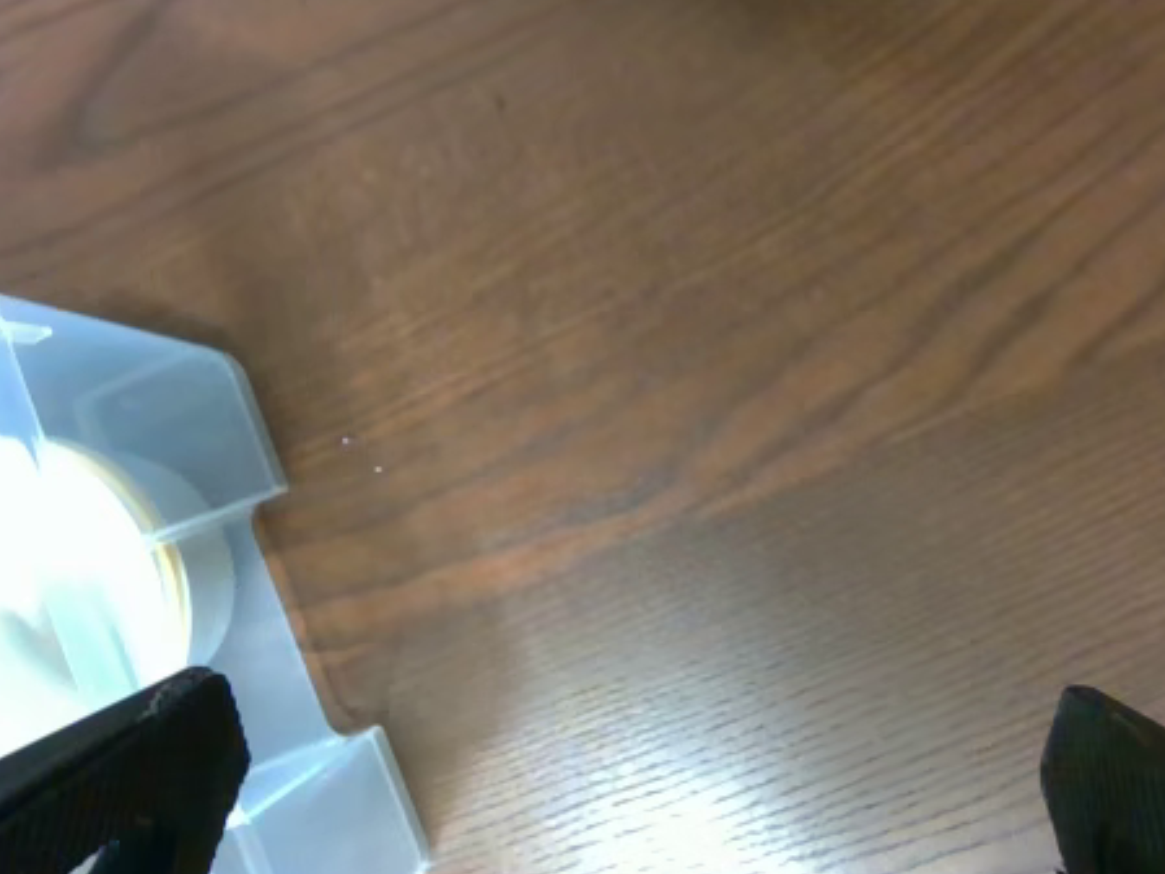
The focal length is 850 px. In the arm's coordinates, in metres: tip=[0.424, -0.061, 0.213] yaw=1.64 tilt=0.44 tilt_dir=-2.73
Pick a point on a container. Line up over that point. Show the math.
Container: pixel (19, 372)
Where the gripper would land: (725, 526)
Offset right in the picture ≈ -0.174 m
Offset up in the picture ≈ 0.050 m
Picture right, in the arm's axes = (cos(yaw), sin(yaw)) = (cos(1.64), sin(1.64)) = (-0.069, 0.998)
Picture up, in the arm's axes = (-sin(yaw), cos(yaw)) = (-0.998, -0.069)
Move = offset right × picture right + offset up × picture up = -0.174 × (-0.069, 0.998) + 0.050 × (-0.998, -0.069) = (-0.038, -0.177) m
New position = tip + move = (0.424, -0.061) + (-0.038, -0.177) = (0.386, -0.238) m
Length of the move = √((-0.038)² + (-0.177)²) = 0.181 m
Lined up before the move (within 0.02 m)? 0.181 ≥ 0.02, so no
